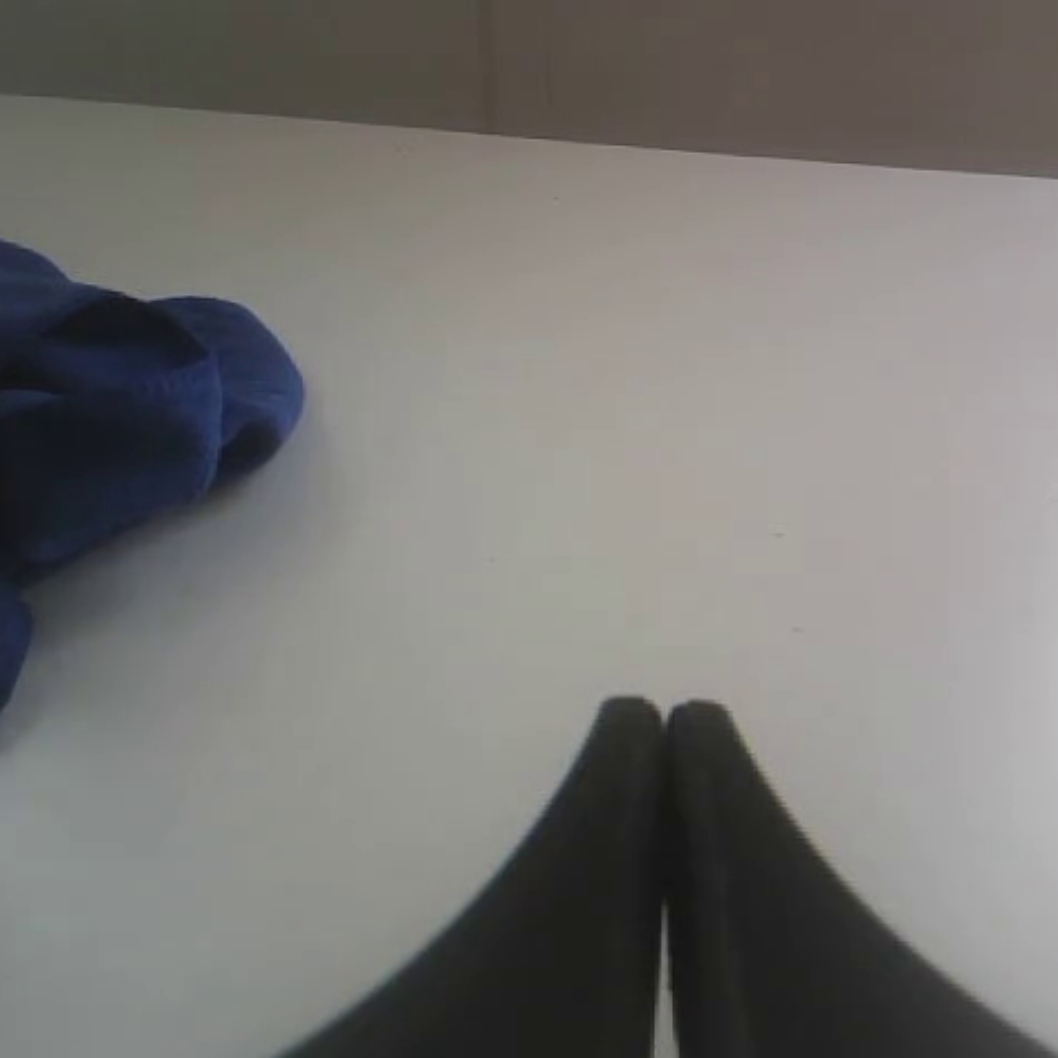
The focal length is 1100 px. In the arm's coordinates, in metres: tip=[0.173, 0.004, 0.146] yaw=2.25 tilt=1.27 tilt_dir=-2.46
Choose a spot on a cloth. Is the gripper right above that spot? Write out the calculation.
Cloth: pixel (101, 404)
Spot straight below the gripper: below the image
Offset right in the image ≈ -0.168 m
Offset up in the image ≈ 0.211 m
Image right, in the arm's axes = (cos(yaw), sin(yaw)) = (cos(2.25), sin(2.25)) = (-0.628, 0.778)
Image up, in the arm's axes = (-sin(yaw), cos(yaw)) = (-0.778, -0.628)
Move = offset right × image right + offset up × image up = -0.168 × (-0.628, 0.778) + 0.211 × (-0.778, -0.628) = (-0.059, -0.263) m
New position = tip + move = (0.173, 0.004) + (-0.059, -0.263) = (0.114, -0.259) m
Distance to move = √((-0.059)² + (-0.263)²) = 0.270 m
Lined up (within 0.02 m)? 0.270 ≥ 0.02, so no
